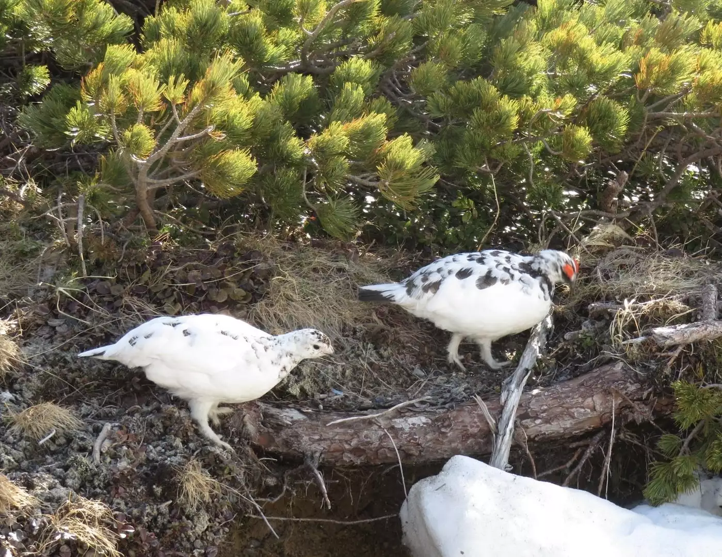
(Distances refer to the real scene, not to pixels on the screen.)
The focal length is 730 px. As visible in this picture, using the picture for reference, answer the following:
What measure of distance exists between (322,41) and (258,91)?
0.36 metres

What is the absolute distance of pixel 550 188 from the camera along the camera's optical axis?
3639 mm

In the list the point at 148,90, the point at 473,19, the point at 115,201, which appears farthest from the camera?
the point at 473,19

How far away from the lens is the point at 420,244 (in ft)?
13.5

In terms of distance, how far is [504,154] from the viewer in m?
3.22

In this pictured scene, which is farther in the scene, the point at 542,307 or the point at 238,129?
the point at 542,307

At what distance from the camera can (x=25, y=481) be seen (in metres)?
2.30

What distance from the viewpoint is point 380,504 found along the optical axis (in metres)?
3.12

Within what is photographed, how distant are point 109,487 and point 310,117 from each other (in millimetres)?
1736

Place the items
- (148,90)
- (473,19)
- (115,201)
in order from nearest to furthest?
1. (148,90)
2. (115,201)
3. (473,19)

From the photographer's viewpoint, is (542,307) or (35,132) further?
(542,307)

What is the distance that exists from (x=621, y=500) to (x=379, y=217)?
6.04 ft

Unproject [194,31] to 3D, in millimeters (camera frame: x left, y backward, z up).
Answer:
(661, -2873, 978)

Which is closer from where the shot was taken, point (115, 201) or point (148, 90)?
point (148, 90)

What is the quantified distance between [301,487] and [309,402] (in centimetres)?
34

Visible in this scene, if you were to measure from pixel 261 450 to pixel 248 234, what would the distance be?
1.23 metres

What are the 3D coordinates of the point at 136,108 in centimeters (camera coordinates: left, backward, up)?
(78, -254, 60)

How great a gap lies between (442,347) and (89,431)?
1677 mm

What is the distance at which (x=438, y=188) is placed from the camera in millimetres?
4207

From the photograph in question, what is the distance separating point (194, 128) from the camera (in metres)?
2.64

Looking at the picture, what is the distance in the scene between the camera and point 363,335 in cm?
346

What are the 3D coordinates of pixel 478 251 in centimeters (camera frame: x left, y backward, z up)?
(-63, -387, 15)

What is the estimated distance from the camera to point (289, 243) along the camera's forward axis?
3.77 metres
